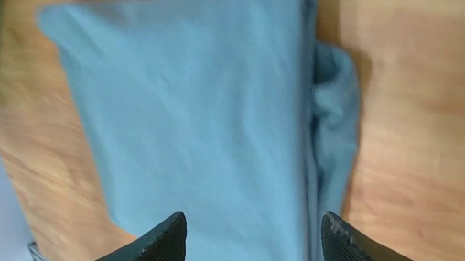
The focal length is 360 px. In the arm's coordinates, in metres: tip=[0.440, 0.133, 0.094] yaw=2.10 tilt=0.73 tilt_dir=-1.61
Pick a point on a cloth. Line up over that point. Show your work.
Cloth: at (219, 114)
Where the gripper would land: (329, 162)
Error right in the picture ≈ -0.072 m
Error up in the picture ≈ 0.015 m
Picture right, in the arm's axes = (cos(yaw), sin(yaw)) = (cos(2.10), sin(2.10)) = (-0.505, 0.863)
Picture up, in the arm's axes = (-sin(yaw), cos(yaw)) = (-0.863, -0.505)
Move = error right × picture right + error up × picture up = -0.072 × (-0.505, 0.863) + 0.015 × (-0.863, -0.505) = (0.023, -0.070) m
New position = tip + move = (0.440, 0.133) + (0.023, -0.070) = (0.463, 0.063) m
Distance to move = √(0.023² + (-0.070)²) = 0.074 m
Lined up before the move (within 0.02 m)? 0.074 ≥ 0.02, so no
